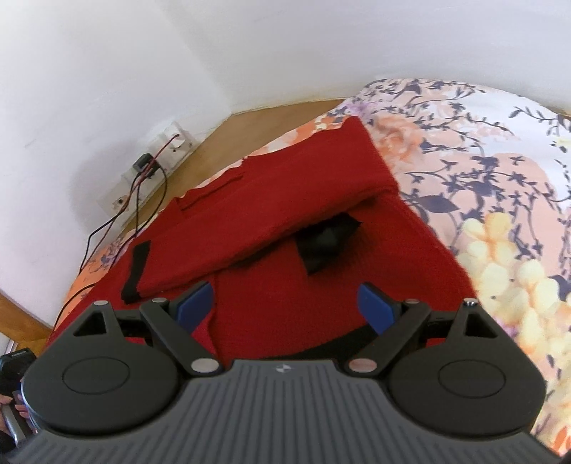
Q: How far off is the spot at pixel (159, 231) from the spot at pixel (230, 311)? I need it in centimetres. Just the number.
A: 23.9
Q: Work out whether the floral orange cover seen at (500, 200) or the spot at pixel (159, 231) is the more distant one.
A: spot at pixel (159, 231)
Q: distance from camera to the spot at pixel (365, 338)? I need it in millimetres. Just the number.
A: 175
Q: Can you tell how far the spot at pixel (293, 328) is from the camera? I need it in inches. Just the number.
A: 8.2
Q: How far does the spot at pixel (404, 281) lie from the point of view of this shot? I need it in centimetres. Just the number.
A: 18.6
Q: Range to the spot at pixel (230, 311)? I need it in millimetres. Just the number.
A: 249
